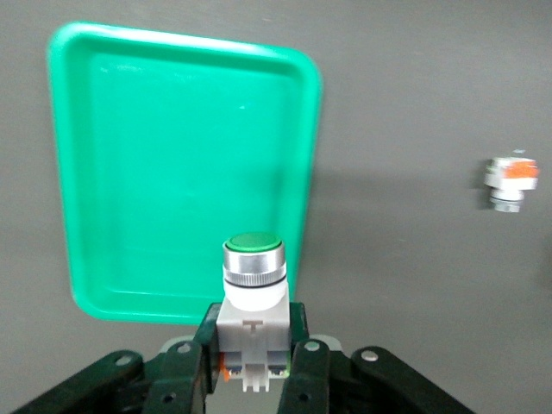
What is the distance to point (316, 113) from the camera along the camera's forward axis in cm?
35.1

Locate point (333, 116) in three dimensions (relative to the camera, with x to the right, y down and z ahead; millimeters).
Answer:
(62, -106, 377)

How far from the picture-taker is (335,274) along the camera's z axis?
0.44 metres

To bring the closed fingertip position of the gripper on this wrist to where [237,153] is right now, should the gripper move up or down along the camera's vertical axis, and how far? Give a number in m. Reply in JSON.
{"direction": "up", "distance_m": 0.127}

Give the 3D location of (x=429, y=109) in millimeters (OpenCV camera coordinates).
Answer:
(173, -117, 381)

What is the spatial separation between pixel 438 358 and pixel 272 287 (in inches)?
18.79

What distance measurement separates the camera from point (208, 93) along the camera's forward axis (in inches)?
14.10

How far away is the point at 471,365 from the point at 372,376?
530mm

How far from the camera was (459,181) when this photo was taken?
0.41 meters

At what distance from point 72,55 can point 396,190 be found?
377 mm

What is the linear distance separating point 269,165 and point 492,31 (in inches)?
11.06

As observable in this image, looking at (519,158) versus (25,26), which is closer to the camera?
(25,26)

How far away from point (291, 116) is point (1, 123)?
0.31 metres

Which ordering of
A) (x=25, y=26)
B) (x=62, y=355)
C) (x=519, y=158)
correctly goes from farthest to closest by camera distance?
(x=62, y=355) > (x=519, y=158) > (x=25, y=26)

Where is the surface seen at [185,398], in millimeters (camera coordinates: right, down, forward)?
(-24, 49, 87)

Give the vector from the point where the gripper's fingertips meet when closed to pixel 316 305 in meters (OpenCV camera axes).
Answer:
(0.062, 0.068, 0.294)

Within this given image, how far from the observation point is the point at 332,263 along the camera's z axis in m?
0.44

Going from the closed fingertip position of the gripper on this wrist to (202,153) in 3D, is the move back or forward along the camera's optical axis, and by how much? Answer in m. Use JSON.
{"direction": "forward", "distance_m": 0.214}

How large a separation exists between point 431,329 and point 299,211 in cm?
28.4

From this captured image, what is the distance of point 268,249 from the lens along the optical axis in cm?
14.5

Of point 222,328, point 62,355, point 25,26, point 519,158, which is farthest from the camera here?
point 62,355

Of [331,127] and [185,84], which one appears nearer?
[185,84]

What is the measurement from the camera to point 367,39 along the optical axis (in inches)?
13.87

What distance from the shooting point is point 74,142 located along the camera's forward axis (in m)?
0.34

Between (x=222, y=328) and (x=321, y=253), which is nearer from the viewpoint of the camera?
(x=222, y=328)

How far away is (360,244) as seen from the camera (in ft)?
1.42

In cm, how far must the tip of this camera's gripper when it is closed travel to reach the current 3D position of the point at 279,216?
24.7
